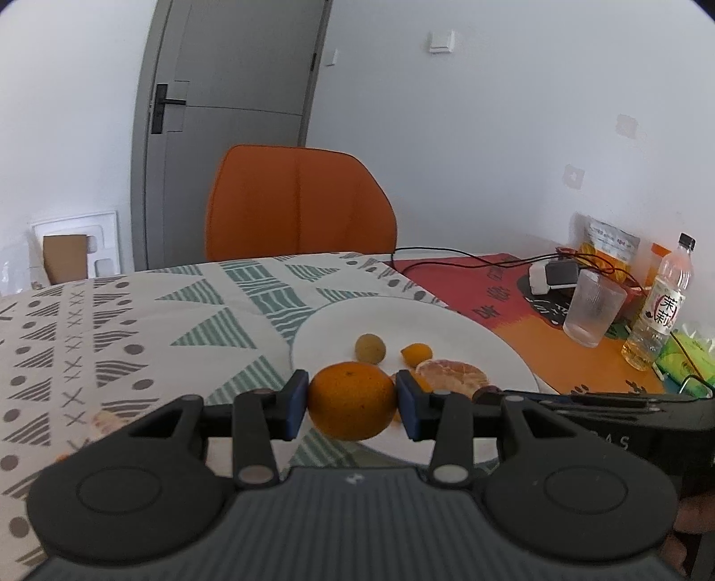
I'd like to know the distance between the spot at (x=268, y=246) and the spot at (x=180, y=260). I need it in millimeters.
About 1057 mm apart.
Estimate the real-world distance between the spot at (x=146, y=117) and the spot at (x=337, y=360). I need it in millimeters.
Around 1471 mm.
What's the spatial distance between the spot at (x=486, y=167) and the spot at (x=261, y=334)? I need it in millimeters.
Approximately 820 mm.
